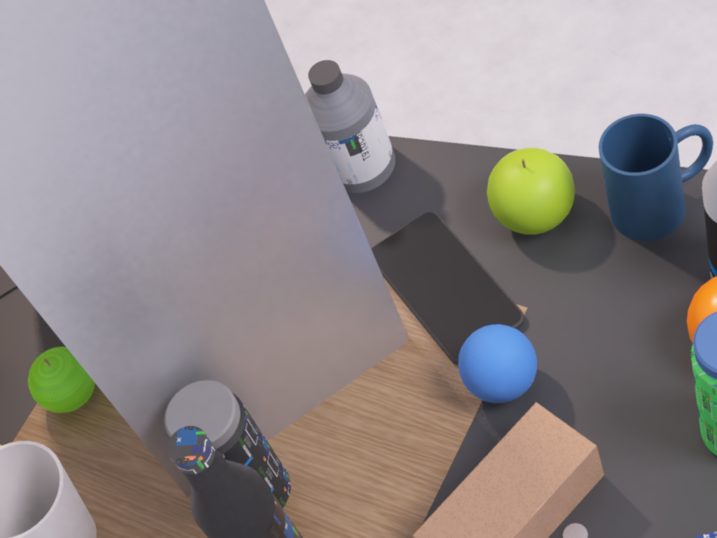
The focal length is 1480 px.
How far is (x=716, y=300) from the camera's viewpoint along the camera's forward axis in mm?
1187

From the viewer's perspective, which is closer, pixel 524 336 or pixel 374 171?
pixel 524 336

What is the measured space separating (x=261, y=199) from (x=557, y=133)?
3.904 ft

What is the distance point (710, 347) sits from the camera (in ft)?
3.55

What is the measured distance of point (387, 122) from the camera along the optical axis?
2.31 m

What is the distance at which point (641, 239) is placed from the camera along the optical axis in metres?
1.32

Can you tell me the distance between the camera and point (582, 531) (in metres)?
1.18

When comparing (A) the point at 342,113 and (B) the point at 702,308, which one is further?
(A) the point at 342,113

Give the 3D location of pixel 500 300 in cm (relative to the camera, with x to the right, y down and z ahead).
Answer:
(12.7, 2.8, 131.5)

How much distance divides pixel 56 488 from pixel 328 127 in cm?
40.5

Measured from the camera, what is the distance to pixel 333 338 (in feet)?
4.13

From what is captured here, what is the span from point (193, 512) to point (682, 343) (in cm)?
44.2

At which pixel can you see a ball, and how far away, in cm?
[497,363], 121.8 cm

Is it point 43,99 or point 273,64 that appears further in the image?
point 273,64

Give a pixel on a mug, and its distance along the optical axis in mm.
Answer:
(655, 190), 1261 mm

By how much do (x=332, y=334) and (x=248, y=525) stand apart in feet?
0.69

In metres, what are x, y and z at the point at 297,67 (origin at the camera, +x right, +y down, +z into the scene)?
(-0.099, -0.330, 2.422)

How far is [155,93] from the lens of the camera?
0.97m

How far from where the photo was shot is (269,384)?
1.25 m
